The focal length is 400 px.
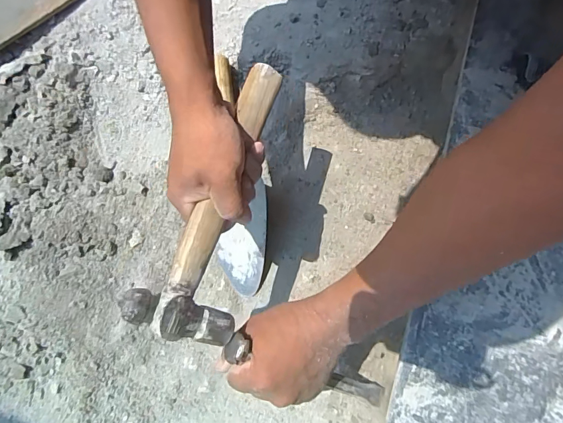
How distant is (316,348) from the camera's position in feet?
1.11

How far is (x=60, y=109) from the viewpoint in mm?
524

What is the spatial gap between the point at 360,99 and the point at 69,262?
16.84 inches

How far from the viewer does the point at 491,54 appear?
45.4cm

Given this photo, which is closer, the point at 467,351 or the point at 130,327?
the point at 467,351

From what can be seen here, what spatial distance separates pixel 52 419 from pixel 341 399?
0.34 metres

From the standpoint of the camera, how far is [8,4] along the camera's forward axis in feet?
1.85

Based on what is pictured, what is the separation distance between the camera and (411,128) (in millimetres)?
545

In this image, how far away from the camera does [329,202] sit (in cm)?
52.8

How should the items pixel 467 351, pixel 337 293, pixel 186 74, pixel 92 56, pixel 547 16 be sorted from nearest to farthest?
pixel 186 74
pixel 337 293
pixel 467 351
pixel 547 16
pixel 92 56

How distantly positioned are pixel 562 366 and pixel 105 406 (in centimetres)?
49.1

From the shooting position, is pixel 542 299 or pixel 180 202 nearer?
pixel 180 202

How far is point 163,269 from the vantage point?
19.64 inches

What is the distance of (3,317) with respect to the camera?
455mm

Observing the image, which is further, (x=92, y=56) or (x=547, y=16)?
(x=92, y=56)

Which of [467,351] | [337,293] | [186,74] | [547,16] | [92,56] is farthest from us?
[92,56]

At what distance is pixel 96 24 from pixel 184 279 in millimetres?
462

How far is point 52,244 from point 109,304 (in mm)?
99

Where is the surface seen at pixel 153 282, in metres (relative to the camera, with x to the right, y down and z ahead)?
(-0.161, 0.089, 0.495)

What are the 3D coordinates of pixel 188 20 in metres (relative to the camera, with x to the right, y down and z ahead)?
(-0.074, -0.152, 0.306)

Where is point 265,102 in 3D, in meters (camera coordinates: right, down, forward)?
(-0.015, -0.101, 0.362)

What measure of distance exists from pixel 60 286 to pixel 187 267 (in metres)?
0.24

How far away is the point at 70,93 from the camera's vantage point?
53.5cm
